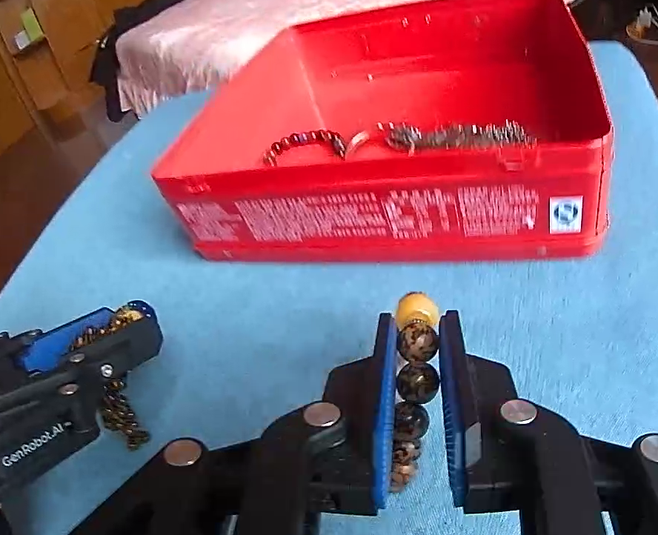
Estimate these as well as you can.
Q: distance from camera to point (396, 504)?
1: 22.5cm
2: 15.7cm
3: 10.9cm
A: 2
Q: camera to point (81, 470) distance pls
1: 21.0cm
2: 43.1cm
3: 5.0cm
4: 10.3cm
A: 1
Q: How far from point (81, 470) is point (136, 392)?
1: 1.4cm
2: 2.9cm
3: 12.6cm
4: 6.0cm
A: 4
Q: Let me check the distance from point (55, 78) to point (143, 125).
1: 638.4cm
2: 293.9cm
A: 2
Q: What's the distance to point (143, 125) from the camera position?
1: 51.7cm
2: 105.2cm
3: 214.0cm
4: 25.4cm
A: 1
Q: Please compute the straight-line distance between point (396, 504) and point (359, 83).
1: 61.7cm
2: 35.0cm
A: 2
